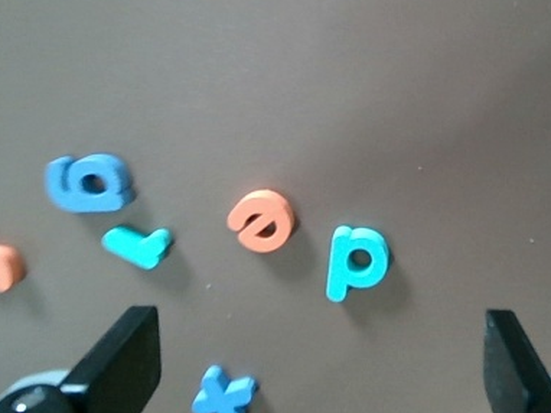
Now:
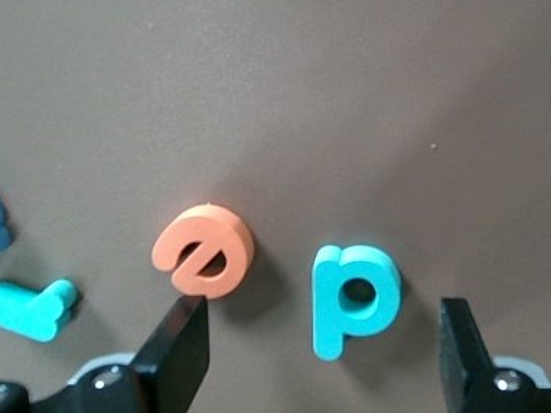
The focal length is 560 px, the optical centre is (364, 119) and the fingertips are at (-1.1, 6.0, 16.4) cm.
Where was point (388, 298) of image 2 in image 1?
[380, 264]
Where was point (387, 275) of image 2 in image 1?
[380, 249]
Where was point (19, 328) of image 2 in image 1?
[130, 258]
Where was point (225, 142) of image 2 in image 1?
[284, 150]
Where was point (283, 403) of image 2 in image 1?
[301, 328]
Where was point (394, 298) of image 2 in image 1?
[384, 264]
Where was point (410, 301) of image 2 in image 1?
[395, 267]
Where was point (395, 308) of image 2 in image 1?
[384, 271]
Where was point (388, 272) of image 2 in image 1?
[381, 247]
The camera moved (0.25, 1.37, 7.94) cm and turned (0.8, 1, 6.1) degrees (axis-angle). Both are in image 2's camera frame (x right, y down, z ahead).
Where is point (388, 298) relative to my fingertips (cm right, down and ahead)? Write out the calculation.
Same point in image 1: (380, 264)
Lens distortion: small
Corrected for the turn = (380, 264) rotated by (-0.8, -1, -6.1) degrees = (386, 270)
Parallax in y = 270 − 298 = -28 px
Pixels from centre = 270 − 119 = 151 px
Depth = (focal length × move down − pixels from centre × move ahead) / parallax = (560 × 1.37 − 151 × 7.94) / (-28) = (767.2 − 1198.94) / (-28) = -431.74 / (-28) = 15.4 cm
Right of the camera = (x − centre x) × depth / focal length = (388 − 364) × 15.4 / 560 = 0.7 cm
Down from the camera = (y − centre y) × depth / focal length = (298 − 119) × 15.4 / 560 = 4.9 cm
From the fingertips = (right, down, depth) − fingertips = (0.7, 4.9, 15.4) − (-1.1, 6.0, 16.4) = (1.8, -1.1, -1.0) cm
Between the fingers? maybe
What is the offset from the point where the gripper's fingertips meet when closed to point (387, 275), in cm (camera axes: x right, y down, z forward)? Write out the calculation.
Same point in image 1: (380, 249)
Lens distortion: small
Corrected for the turn = (380, 249) rotated by (-0.8, -1, -6.1) degrees = (384, 255)
Parallax in y = 255 − 275 = -20 px
Pixels from centre = 255 − 119 = 136 px
Depth = (focal length × move down − pixels from centre × move ahead) / parallax = (560 × 1.37 − 136 × 7.94) / (-20) = (767.2 − 1079.84) / (-20) = -312.64 / (-20) = 15.6 cm
Right of the camera = (x − centre x) × depth / focal length = (387 − 364) × 15.6 / 560 = 0.6 cm
Down from the camera = (y − centre y) × depth / focal length = (275 − 119) × 15.6 / 560 = 4.3 cm
From the fingertips = (right, down, depth) − fingertips = (0.6, 4.3, 15.6) − (-1.1, 6.0, 16.4) = (1.7, -1.7, -0.8) cm
Between the fingers? maybe
